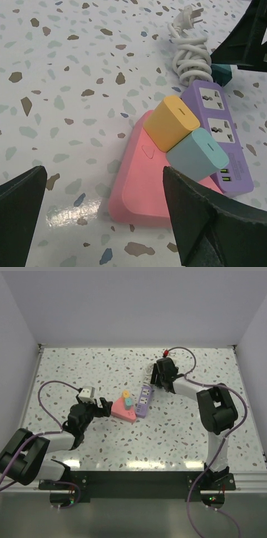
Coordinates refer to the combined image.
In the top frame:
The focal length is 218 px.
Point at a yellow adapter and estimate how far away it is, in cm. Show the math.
Location: (174, 119)
Edges: (150, 137), (188, 107)
Span in pixels = sqrt((188 - 150)**2 + (137 - 107)**2) = 48 px
Real span ~ 4.8 cm
Distance = focal length * real span / span in pixels = 218 * 4.8 / 48 = 21.8 cm
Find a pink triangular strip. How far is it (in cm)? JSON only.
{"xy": [143, 186], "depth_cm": 19.7}
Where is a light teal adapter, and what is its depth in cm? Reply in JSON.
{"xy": [195, 156], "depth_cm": 19.8}
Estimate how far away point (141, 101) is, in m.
0.306
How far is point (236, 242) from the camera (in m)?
0.061
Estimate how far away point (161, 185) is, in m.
0.205
